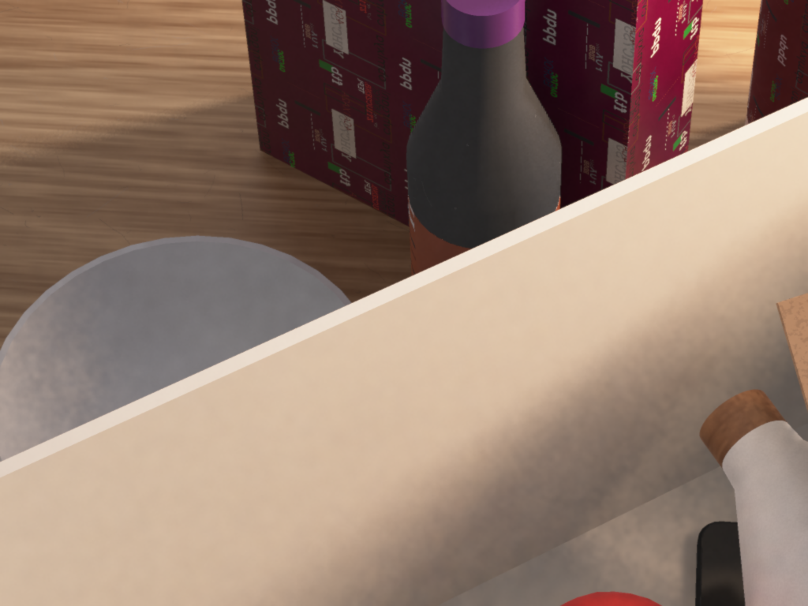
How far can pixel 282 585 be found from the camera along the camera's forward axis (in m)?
0.898

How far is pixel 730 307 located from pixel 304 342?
19.9 cm

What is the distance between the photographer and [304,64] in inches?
41.08

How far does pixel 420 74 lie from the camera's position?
99.8 cm

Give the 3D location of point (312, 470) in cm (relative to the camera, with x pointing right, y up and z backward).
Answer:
(-3.2, -5.9, -84.8)

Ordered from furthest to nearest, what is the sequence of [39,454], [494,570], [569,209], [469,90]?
[494,570] > [469,90] > [569,209] > [39,454]

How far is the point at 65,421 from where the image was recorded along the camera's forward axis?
101.8 centimetres

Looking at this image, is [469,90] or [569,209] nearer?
[569,209]

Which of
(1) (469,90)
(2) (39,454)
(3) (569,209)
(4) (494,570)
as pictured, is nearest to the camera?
(2) (39,454)

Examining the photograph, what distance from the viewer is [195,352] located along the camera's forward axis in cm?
104.4

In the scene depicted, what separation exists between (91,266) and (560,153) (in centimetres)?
21.8

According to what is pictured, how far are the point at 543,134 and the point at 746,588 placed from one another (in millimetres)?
186

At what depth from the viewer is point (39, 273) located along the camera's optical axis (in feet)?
3.547

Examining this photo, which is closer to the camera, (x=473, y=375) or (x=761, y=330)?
(x=473, y=375)

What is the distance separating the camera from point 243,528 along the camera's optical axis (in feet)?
2.802

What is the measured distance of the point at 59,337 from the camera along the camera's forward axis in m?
1.023

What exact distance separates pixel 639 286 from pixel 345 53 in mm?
212

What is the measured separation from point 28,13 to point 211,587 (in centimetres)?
40.2

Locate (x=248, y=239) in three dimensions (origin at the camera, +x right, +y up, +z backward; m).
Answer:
(-0.070, 0.029, -1.089)

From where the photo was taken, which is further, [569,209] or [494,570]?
[494,570]

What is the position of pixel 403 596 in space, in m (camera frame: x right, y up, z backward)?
(0.000, -0.115, -0.952)

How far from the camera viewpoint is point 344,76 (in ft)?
3.387

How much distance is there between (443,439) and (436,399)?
0.028 meters
